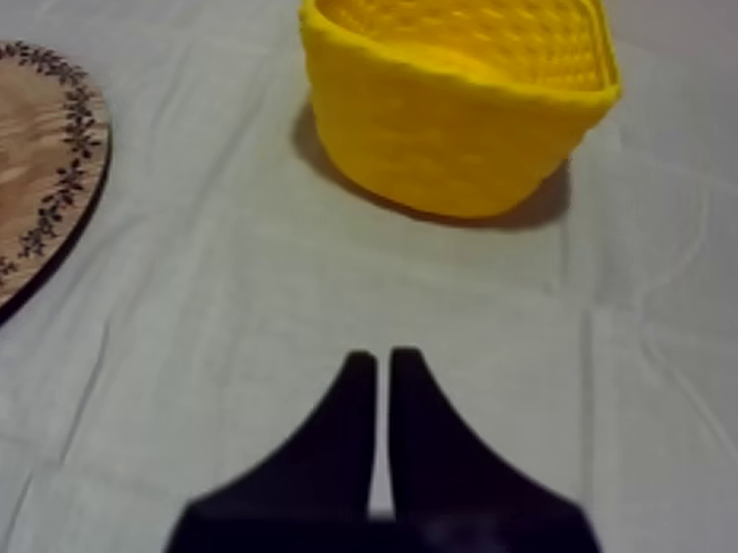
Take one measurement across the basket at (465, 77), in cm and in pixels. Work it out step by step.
Actual size ≈ 16.6 cm
Edge pixels: (312, 86), (619, 86)
Size in the image = 619 - 312 = 307 px
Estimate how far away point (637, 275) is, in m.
0.381
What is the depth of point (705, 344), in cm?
35.5
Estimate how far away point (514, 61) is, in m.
0.476
